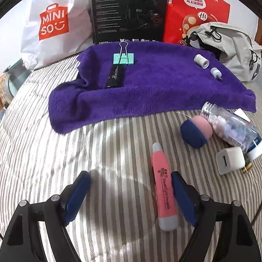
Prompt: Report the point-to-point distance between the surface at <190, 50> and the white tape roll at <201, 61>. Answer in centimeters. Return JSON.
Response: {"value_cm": 5.4}

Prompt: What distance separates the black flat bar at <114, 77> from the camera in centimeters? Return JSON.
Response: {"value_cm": 18.3}

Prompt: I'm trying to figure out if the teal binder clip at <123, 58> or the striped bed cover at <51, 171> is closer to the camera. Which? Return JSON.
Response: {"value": "striped bed cover"}

